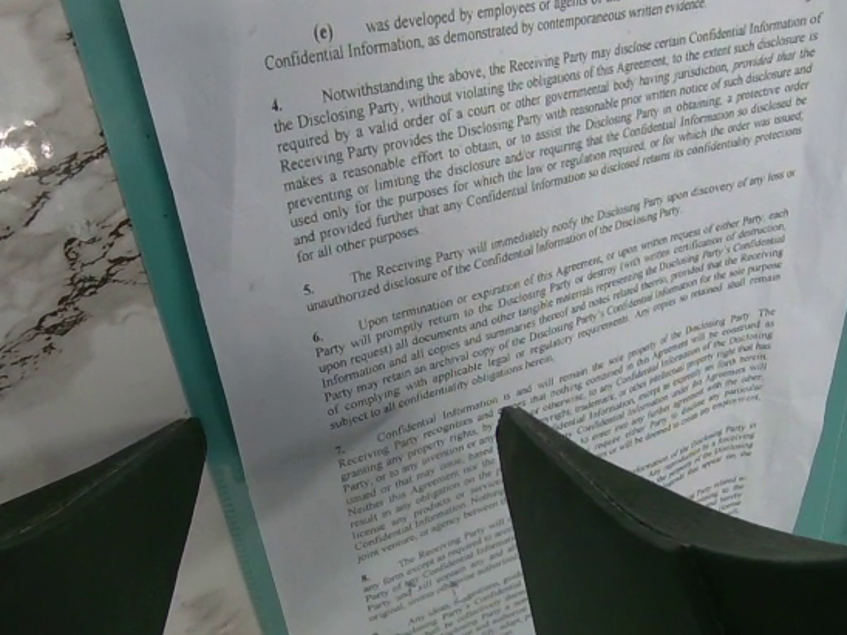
<question>How far forward until the jaws are level with the teal folder? Round it.</question>
<answer>4 centimetres in the pointing direction.</answer>
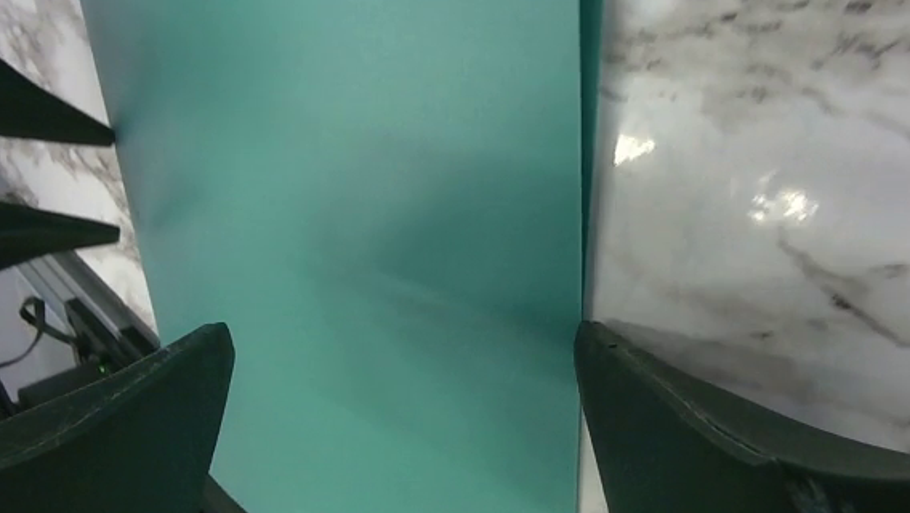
<question>How far forward until the jaws are level with the teal cover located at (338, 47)? Round it.</question>
<answer>8 centimetres in the pointing direction.</answer>
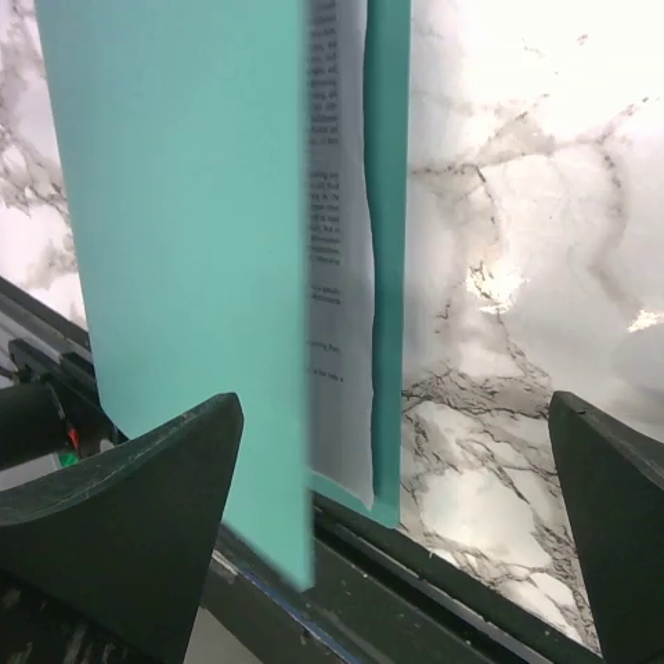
<question>How far forward until the jaws are level with the paper located at (342, 242)? Round it.</question>
<answer>9 centimetres in the pointing direction.</answer>
